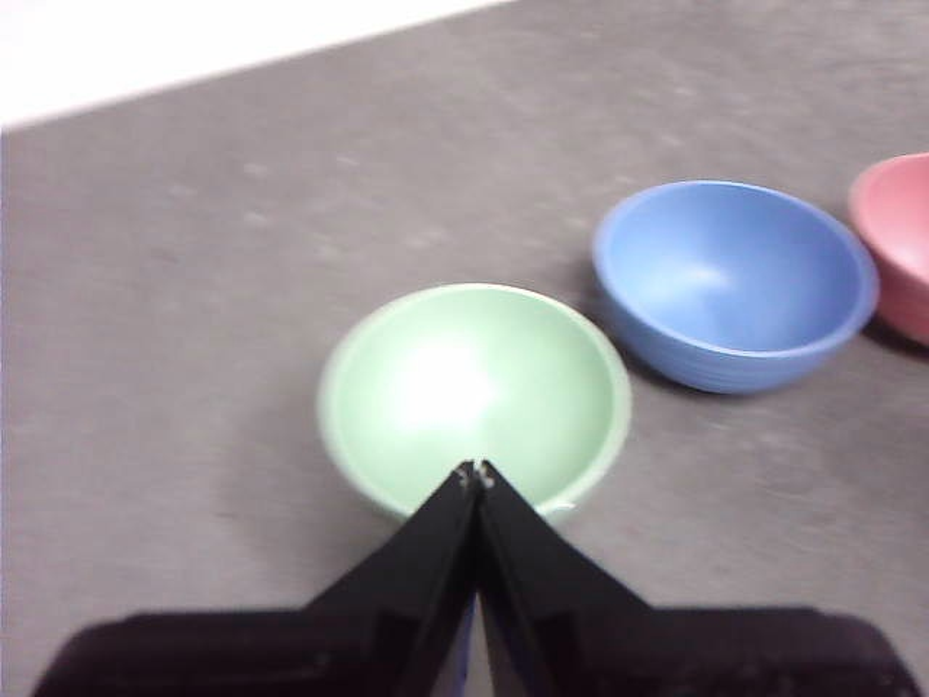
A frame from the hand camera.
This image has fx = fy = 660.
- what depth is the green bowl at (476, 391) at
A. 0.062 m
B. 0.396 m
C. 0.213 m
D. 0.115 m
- B
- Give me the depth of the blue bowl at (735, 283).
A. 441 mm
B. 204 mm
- A
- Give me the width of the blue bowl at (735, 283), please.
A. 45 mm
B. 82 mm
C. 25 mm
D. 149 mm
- D
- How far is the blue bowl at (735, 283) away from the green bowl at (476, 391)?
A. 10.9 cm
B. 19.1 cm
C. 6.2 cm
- B
